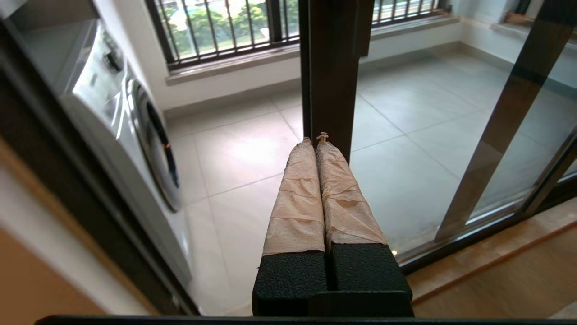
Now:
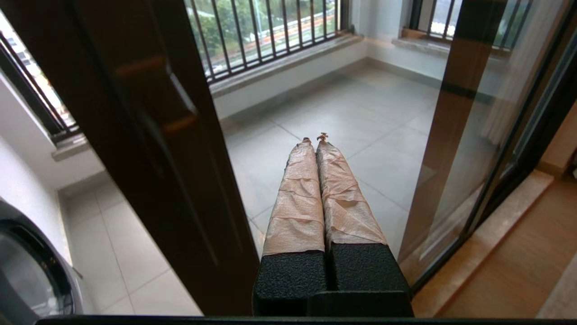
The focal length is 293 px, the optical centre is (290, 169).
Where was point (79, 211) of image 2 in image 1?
[175, 130]
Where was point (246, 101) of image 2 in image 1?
hidden
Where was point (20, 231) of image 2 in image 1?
[156, 115]
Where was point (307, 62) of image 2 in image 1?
[395, 36]
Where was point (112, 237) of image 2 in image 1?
[200, 154]
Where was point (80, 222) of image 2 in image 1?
[176, 138]
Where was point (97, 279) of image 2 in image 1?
[186, 181]
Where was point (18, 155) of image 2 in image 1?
[148, 72]
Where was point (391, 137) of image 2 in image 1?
[465, 119]
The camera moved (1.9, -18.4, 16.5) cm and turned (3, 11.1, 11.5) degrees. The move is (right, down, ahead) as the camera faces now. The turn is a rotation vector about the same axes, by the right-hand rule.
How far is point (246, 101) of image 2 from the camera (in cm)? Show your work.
Match in image 1: hidden, so can't triangulate
Depth by eye ~ 183.4 cm
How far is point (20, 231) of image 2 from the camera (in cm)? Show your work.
Match in image 1: (156, 115)
Lens distortion: small
With the camera's turn undone = (156, 115) rotated by (-3, -11.1, -11.5) degrees = (73, 162)
Disparity in y = 162 - 231 = -69 px
Pixels from centre = 162 - 169 = -7 px
Depth = (focal length * move down - pixels from centre * move ahead) / disparity = (293 * (-18.4) - (-7) * 16.5) / (-69) = (-5391.2 - (-115.5)) / (-69) = -5275.7 / (-69) = 76.5 cm
